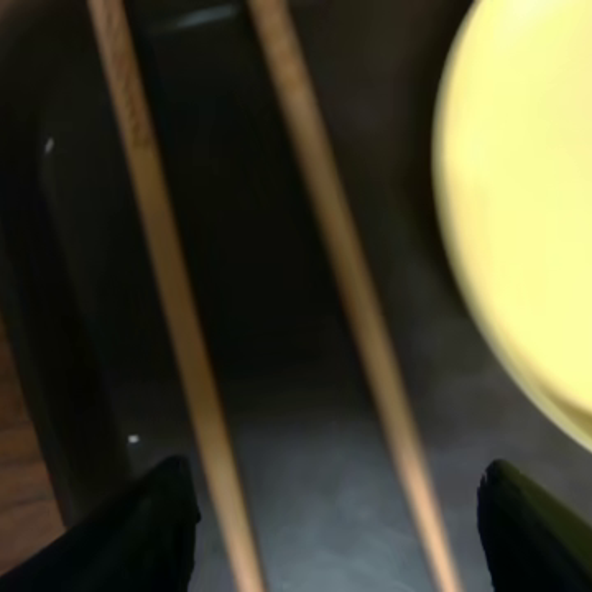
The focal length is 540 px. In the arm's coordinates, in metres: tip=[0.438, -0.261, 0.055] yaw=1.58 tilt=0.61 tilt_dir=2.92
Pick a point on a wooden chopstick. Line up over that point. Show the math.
Wooden chopstick: pixel (224, 499)
Going straight down, the gripper lands at: (305, 445)
Error right in the image ≈ -0.021 m
Error up in the image ≈ -0.014 m
Image right, in the arm's axes = (cos(yaw), sin(yaw)) = (cos(1.58), sin(1.58)) = (-0.009, 1.000)
Image up, in the arm's axes = (-sin(yaw), cos(yaw)) = (-1.000, -0.009)
Move = error right × image right + error up × image up = -0.021 × (-0.009, 1.000) + (-0.014) × (-1.000, -0.009) = (0.014, -0.021) m
New position = tip + move = (0.438, -0.261) + (0.014, -0.021) = (0.452, -0.282) m
Distance to move = √(0.014² + (-0.021)²) = 0.025 m
Lined up to begin with (within 0.02 m)? 0.025 ≥ 0.02, so no
